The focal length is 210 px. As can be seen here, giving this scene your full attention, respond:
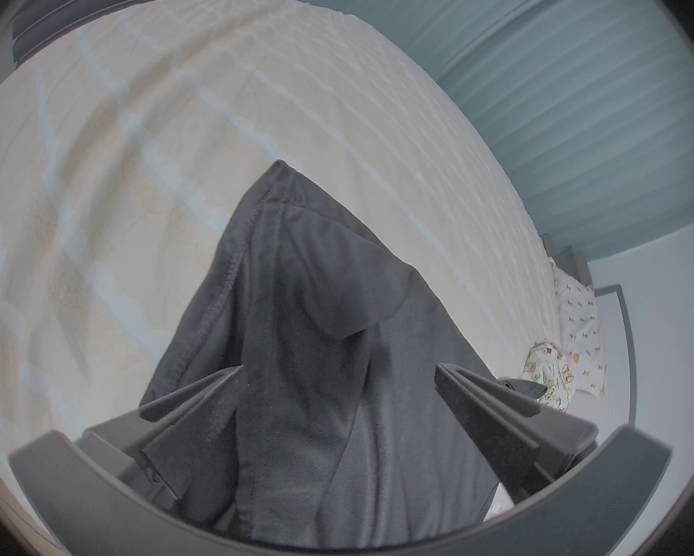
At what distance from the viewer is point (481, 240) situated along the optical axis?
0.327 meters

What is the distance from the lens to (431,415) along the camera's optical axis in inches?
6.56

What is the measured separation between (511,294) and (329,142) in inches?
17.56

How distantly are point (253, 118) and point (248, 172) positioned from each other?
6.6 centimetres

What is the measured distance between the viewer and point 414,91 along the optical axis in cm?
39.6

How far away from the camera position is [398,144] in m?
0.253

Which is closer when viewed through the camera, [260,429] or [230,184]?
[260,429]

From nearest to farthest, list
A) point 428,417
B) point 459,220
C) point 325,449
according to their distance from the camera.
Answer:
point 325,449 → point 428,417 → point 459,220

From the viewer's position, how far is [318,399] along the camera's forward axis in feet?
0.385

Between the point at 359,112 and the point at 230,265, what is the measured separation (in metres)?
0.259

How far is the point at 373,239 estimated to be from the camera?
0.177m

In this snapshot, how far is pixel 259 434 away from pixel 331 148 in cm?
23.7

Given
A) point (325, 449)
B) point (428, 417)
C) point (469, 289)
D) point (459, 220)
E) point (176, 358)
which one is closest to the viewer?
point (176, 358)

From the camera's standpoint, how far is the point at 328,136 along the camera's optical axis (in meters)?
0.184

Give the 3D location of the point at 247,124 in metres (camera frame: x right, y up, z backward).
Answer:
(-0.085, 0.131, -0.138)

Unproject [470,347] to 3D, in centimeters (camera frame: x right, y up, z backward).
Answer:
(14.8, -8.4, -22.1)

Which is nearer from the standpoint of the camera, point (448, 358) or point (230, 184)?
point (230, 184)

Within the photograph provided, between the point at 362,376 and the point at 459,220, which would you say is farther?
the point at 459,220

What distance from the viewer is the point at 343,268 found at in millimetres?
146

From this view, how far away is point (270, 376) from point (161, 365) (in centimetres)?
6.0

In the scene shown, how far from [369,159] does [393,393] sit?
0.757 ft

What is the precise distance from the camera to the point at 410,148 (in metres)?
0.271

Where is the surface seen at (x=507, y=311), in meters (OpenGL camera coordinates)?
(0.310, -0.067, -0.337)
